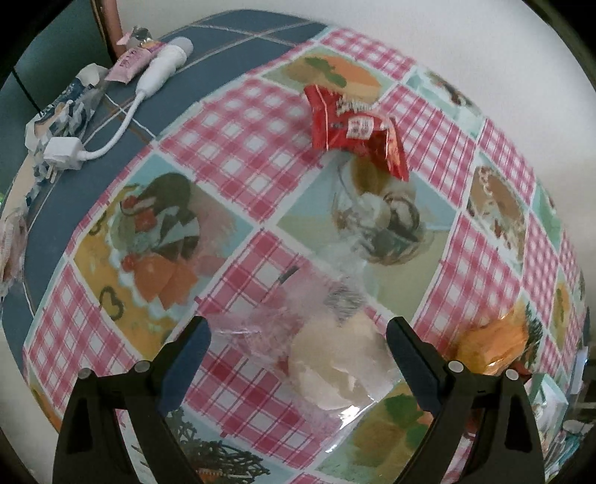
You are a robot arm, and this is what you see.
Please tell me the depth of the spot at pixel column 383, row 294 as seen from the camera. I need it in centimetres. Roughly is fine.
14 cm.

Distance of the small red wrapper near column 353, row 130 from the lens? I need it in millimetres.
128 mm.

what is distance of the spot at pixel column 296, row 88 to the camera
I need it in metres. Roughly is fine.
0.18 m.

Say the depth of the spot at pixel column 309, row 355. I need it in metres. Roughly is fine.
0.10 m.

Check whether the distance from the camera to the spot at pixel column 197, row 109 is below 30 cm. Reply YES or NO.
YES.

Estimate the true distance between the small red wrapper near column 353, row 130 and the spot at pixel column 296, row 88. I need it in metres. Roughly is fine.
0.11 m.

